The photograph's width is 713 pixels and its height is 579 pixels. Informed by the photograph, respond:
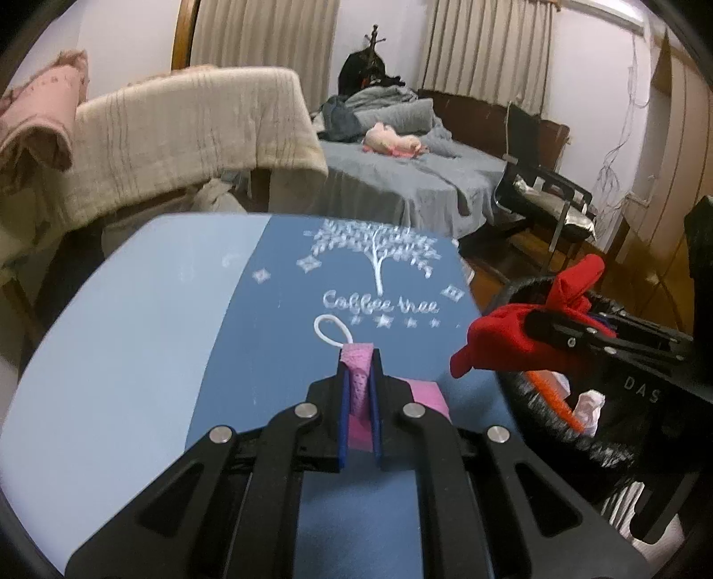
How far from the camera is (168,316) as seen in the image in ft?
0.816

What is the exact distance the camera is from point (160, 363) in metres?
0.203

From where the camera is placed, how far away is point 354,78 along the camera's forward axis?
2.320 m

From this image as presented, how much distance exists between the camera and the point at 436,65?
86.05 inches

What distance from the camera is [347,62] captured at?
7.324ft

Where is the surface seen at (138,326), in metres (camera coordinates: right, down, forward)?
(-0.244, 0.037, 0.230)

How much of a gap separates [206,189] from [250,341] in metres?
2.065

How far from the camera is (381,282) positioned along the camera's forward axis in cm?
33.7

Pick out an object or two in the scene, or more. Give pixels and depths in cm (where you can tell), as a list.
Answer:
- black chair (548, 201): 104.8 cm
- black-lined bin (593, 445)
- blue table (133, 334): 22.1 cm
- pink face mask (358, 387): 10.4 cm

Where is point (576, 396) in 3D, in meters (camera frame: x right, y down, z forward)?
(0.364, 0.174, 0.327)

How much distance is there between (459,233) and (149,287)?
117.6 cm

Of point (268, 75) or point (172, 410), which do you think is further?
point (268, 75)

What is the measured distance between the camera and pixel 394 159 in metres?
1.084

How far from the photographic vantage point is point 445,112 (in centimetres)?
240.0

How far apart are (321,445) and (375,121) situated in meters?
1.776

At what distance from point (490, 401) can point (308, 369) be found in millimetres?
169

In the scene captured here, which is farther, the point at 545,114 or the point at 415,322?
the point at 545,114

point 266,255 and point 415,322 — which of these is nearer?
point 415,322
